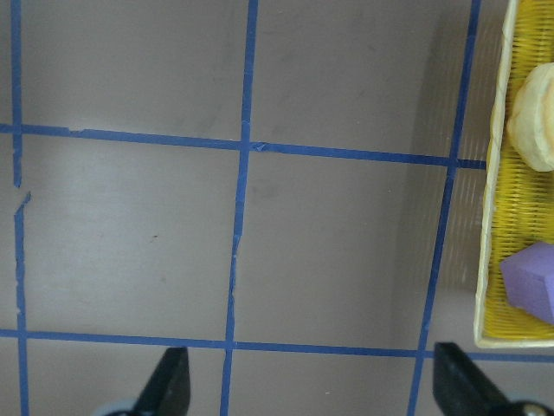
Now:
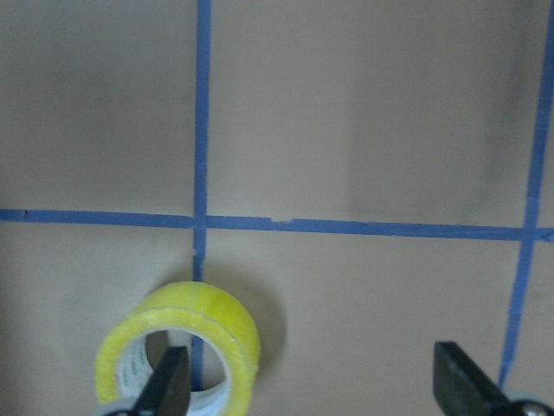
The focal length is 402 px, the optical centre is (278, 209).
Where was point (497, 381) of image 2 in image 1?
[230, 249]
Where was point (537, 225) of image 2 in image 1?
[250, 140]
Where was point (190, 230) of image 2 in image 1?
[10, 134]
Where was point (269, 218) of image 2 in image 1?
[67, 128]
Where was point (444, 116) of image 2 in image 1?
[184, 61]
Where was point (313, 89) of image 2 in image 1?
[94, 37]
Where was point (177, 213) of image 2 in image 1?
[0, 122]
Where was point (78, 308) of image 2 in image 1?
out of view
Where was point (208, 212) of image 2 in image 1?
[22, 122]
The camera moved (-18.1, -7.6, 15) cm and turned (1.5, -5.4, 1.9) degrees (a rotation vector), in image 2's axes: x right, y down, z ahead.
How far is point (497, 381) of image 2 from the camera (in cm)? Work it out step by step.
In image 1: (230, 249)
Lens distortion: small
With the camera's turn undone = (230, 249) rotated by (-1.5, 5.4, -1.9) degrees = (270, 260)
Disparity in x = 270 - 497 = -227 px
Pixels from centre = 270 - 278 = -8 px
Depth = (focal length × move right - pixels from centre × move ahead) / disparity = (402 × (-18.1) - (-8) × 15) / (-227) = (-7276.2 - (-120)) / (-227) = -7156.2 / (-227) = 31.5 cm
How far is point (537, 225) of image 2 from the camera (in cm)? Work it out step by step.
In image 1: (250, 140)
Lens distortion: small
With the camera's turn undone = (250, 140) rotated by (-1.5, 5.4, -1.9) degrees = (286, 151)
Disparity in x = 286 - 537 = -251 px
Pixels from centre = 286 - 278 = 8 px
Depth = (focal length × move right - pixels from centre × move ahead) / disparity = (402 × (-18.1) - 8 × 15) / (-251) = (-7276.2 - 120) / (-251) = -7396.2 / (-251) = 29.5 cm
